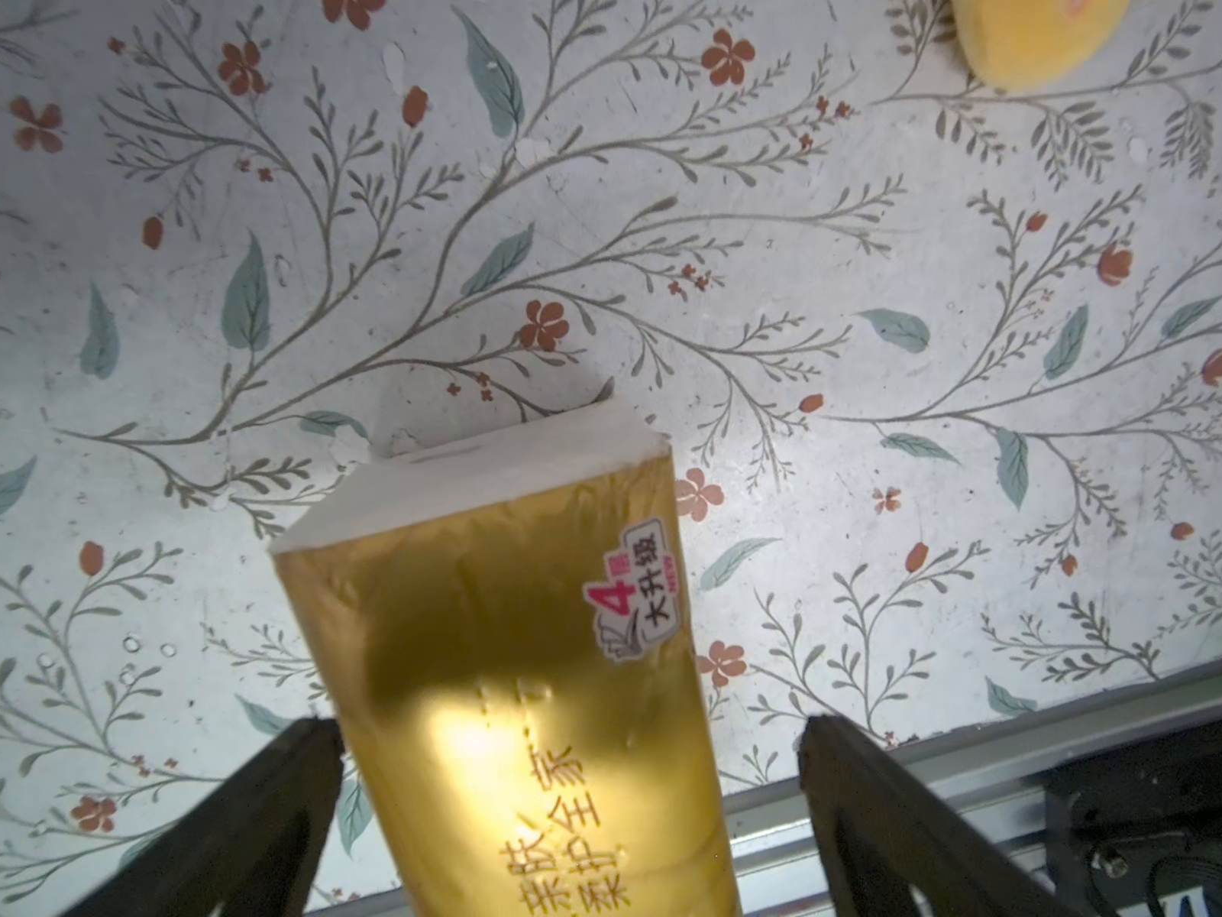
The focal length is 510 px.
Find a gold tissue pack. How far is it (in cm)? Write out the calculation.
Pixel: (484, 571)
Endpoints: (336, 710), (694, 655)
Span in the image = sqrt((694 - 336)^2 + (710 - 655)^2) = 362 px
True span ≈ 7.4 cm
Distance = focal length * true span / span in the image = 510 * 7.4 / 362 = 10.4 cm
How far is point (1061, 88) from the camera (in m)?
0.154
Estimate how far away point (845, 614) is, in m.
0.189
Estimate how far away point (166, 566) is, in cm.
17.0
